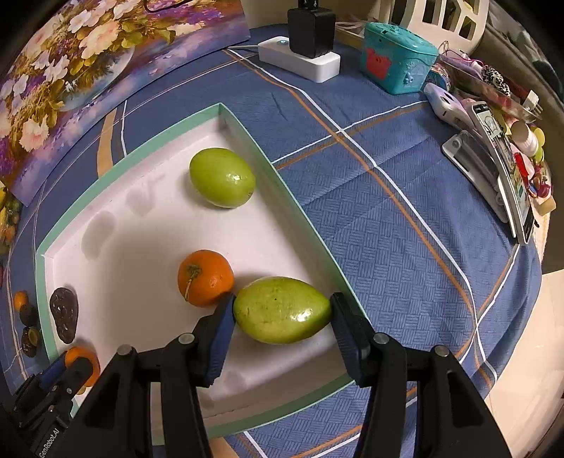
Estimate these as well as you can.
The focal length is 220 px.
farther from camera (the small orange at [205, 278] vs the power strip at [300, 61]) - The power strip.
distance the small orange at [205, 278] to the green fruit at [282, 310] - 1.8 inches.
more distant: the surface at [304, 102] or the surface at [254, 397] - The surface at [304, 102].
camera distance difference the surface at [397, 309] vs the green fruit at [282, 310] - 1.2 inches.
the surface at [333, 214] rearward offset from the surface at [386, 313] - 0.9 inches.
